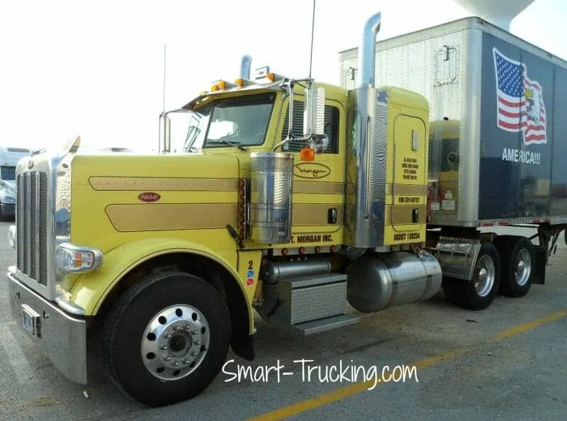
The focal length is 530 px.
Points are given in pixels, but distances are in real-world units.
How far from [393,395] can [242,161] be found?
7.76 feet

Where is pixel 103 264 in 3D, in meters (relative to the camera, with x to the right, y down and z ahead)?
(-1.31, 0.40, 3.87)

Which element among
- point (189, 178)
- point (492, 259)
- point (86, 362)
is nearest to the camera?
point (86, 362)

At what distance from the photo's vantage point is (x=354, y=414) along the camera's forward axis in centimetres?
394

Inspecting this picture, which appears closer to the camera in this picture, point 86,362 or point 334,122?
point 86,362

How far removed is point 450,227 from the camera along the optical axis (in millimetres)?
7582

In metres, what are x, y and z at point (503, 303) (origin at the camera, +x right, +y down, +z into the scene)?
(3.28, 1.39, 7.93)

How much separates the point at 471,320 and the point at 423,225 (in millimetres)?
1523

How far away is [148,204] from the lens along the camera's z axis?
13.8ft

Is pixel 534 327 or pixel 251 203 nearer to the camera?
pixel 251 203

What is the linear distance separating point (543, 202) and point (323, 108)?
556cm

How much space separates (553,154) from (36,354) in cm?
796

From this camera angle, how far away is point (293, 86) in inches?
187

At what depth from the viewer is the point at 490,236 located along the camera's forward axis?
7789mm

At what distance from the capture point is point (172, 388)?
4012 mm

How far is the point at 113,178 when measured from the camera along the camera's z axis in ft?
13.3

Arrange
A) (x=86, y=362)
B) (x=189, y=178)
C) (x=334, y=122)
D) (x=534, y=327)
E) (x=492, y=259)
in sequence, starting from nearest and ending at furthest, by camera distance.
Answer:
(x=86, y=362) < (x=189, y=178) < (x=334, y=122) < (x=534, y=327) < (x=492, y=259)

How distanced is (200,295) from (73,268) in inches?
37.6

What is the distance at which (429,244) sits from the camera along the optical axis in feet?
24.8

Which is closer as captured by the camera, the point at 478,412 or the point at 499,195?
the point at 478,412

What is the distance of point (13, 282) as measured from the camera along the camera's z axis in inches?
187

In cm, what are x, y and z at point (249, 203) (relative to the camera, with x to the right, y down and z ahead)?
(-30, -6, 472)

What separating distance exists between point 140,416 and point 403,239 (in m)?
3.51
